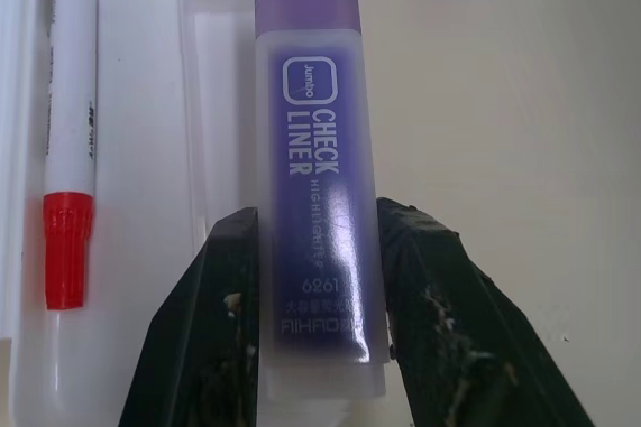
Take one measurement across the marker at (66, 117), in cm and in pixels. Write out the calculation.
Real size ≈ 1.3 cm
Edges: (50, 117), (94, 119)
Size in the image = sqrt((94 - 50)^2 + (119 - 117)^2) = 44 px
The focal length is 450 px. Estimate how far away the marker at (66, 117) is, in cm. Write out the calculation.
Distance = focal length * real size / size in the image = 450 * 1.3 / 44 = 13.3 cm
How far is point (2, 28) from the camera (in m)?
0.148
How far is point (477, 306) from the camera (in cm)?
6.1
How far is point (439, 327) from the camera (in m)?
0.062
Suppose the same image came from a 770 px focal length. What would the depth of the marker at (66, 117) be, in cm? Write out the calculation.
Distance = focal length * real size / size in the image = 770 * 1.3 / 44 = 22.8 cm
